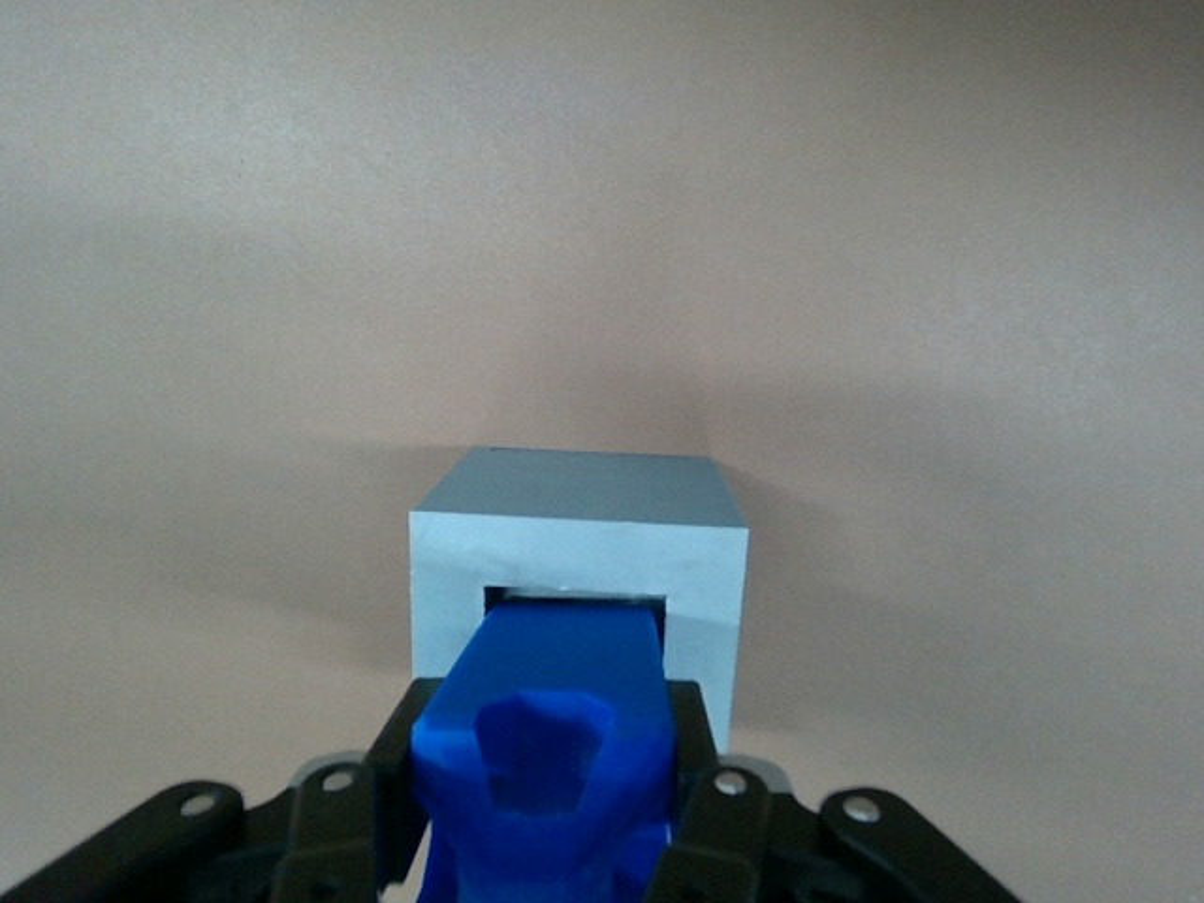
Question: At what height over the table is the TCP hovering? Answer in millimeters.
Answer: Approx. 123 millimetres.

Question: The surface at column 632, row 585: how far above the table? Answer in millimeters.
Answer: Approx. 78 millimetres.

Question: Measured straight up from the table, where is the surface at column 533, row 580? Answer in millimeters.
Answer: Approx. 79 millimetres.

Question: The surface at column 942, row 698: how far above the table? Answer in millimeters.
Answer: Approx. 0 millimetres.

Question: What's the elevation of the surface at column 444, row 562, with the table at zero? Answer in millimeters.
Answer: Approx. 79 millimetres.

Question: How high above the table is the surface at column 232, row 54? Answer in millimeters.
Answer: Approx. 0 millimetres.

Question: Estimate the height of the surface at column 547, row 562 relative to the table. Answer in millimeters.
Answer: Approx. 79 millimetres.

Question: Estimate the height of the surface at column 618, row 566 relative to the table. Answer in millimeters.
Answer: Approx. 79 millimetres.

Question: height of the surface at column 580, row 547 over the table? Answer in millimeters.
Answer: Approx. 79 millimetres.

